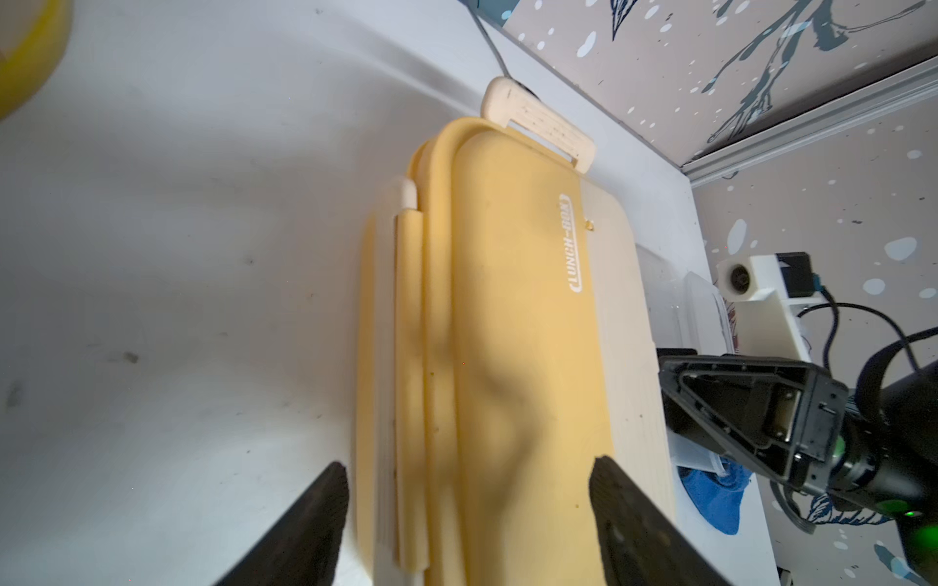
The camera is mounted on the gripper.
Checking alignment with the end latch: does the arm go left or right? That's right.
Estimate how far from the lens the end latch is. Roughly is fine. Roughly 166 mm from the viewpoint.
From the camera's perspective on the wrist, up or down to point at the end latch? Go up.
